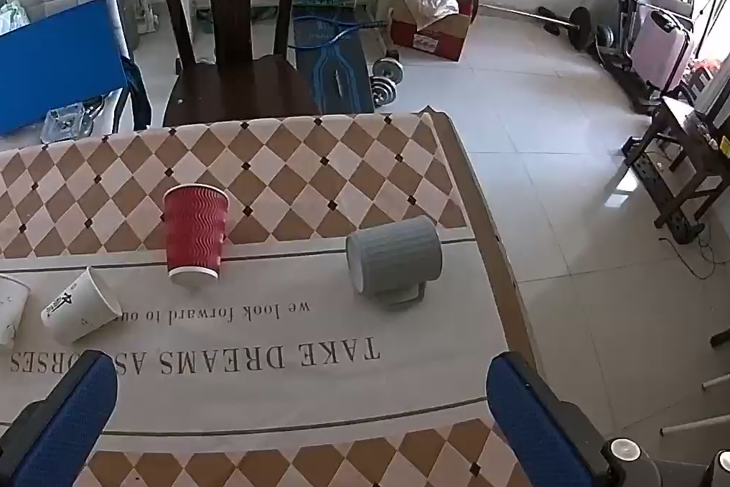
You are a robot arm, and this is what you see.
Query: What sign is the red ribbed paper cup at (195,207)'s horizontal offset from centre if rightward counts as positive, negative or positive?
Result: Negative.
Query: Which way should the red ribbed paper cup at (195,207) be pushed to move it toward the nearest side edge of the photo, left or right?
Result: Left.
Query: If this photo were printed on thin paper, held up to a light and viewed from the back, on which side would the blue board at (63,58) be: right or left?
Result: Right.
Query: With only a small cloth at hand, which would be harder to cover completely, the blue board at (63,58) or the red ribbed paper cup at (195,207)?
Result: The blue board.
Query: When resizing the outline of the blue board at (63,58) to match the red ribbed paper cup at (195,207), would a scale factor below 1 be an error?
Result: No.
